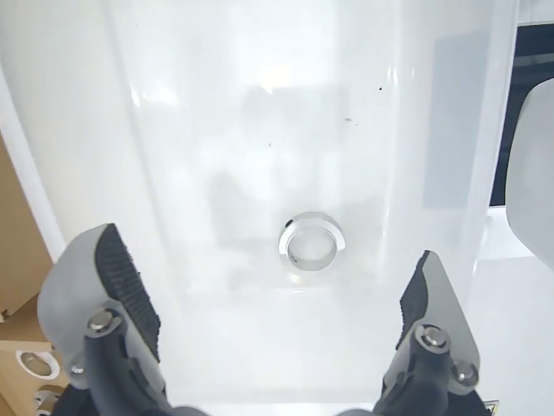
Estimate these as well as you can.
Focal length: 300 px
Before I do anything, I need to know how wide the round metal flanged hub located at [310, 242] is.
47 mm

